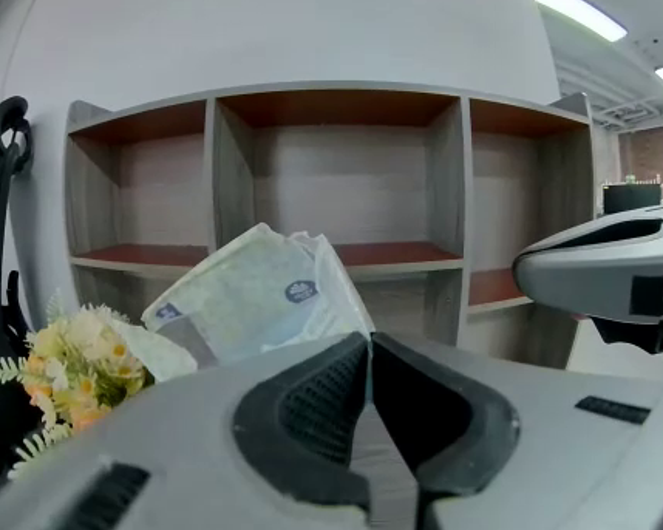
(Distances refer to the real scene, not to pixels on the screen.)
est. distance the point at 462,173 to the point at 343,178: 18.9cm.
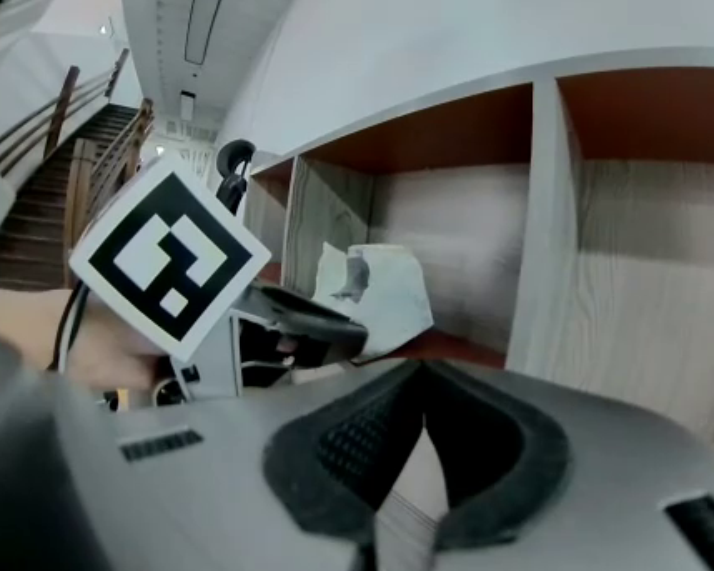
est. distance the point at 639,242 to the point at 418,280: 20.0cm.
